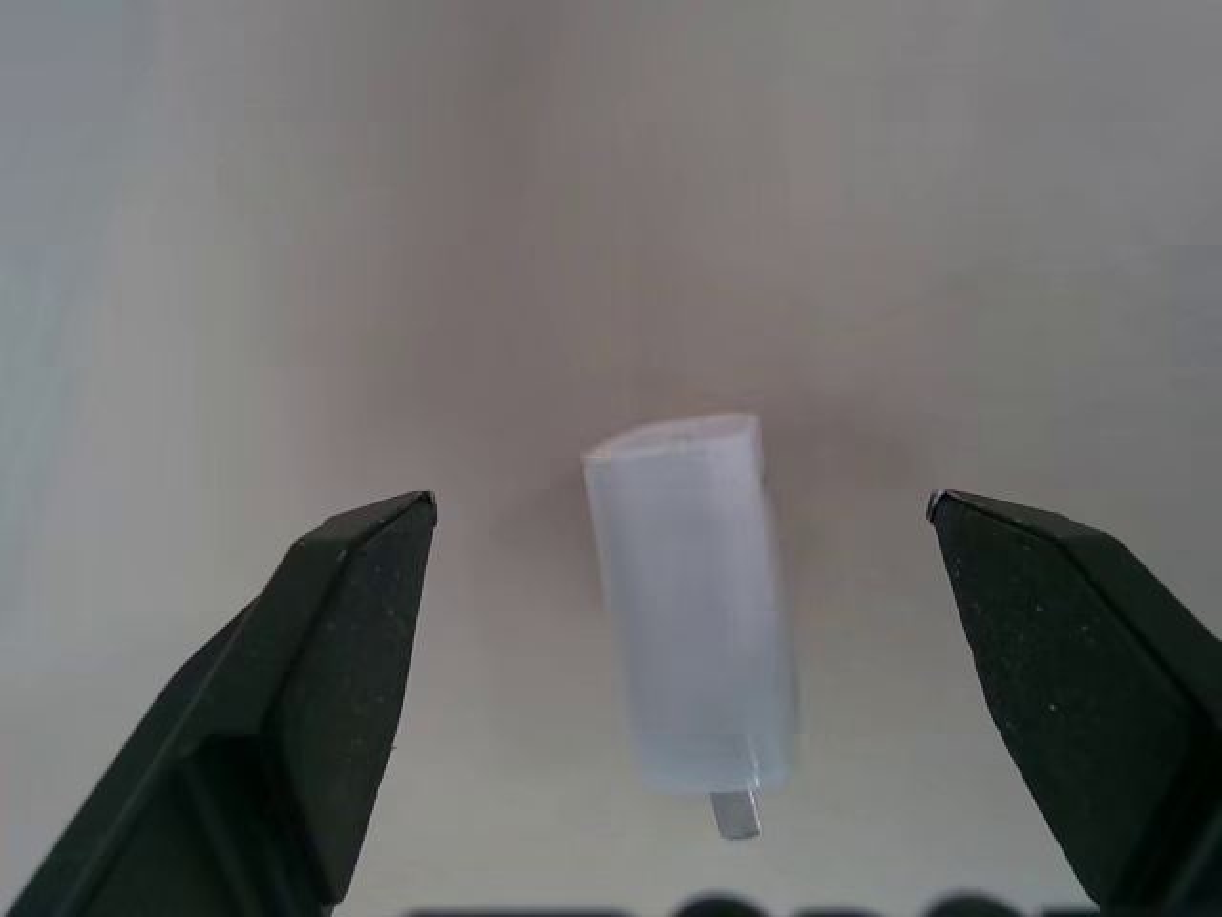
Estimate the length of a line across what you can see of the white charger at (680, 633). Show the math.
Physical size ≈ 2.1 cm
Edge pixels: (619, 643), (783, 618)
Apparent size = √((783 - 619)² + (643 - 618)²) = 166 px
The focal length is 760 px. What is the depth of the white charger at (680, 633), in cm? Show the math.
Depth = focal length × physical size / apparent size = 760 × 2.1 / 166 = 9.6 cm
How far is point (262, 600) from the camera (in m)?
0.068
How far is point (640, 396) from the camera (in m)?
0.114
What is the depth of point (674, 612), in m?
0.096
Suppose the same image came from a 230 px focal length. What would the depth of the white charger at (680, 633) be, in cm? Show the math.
Depth = focal length × physical size / apparent size = 230 × 2.1 / 166 = 2.9 cm
